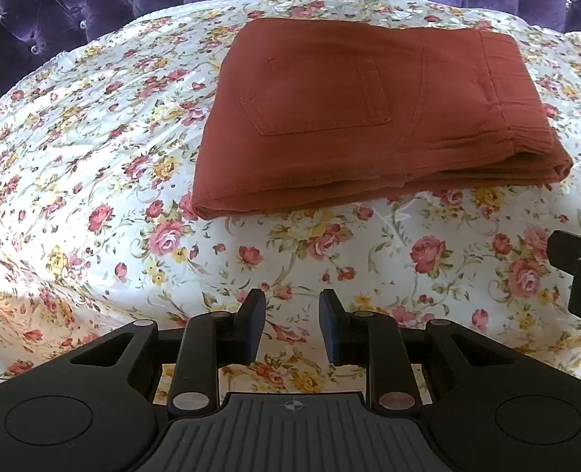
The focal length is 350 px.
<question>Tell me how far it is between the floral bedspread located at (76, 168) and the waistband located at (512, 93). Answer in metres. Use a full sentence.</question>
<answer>The 3D distance between the floral bedspread located at (76, 168) and the waistband located at (512, 93) comes to 0.409 metres.</answer>
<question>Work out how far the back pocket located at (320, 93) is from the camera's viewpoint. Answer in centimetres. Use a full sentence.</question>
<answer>The z-distance from the camera to the back pocket located at (320, 93) is 26.2 centimetres.</answer>
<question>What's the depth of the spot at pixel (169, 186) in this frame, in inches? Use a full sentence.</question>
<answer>The spot at pixel (169, 186) lies at roughly 10.5 inches from the camera.</answer>
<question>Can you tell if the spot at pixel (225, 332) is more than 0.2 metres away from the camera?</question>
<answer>no</answer>
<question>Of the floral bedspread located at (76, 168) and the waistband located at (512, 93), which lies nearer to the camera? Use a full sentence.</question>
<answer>Of the two, the floral bedspread located at (76, 168) and the waistband located at (512, 93), the one nearest the camera is the waistband.</answer>
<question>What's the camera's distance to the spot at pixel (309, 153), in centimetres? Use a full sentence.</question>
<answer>The spot at pixel (309, 153) has a depth from the camera of 23.1 centimetres.</answer>
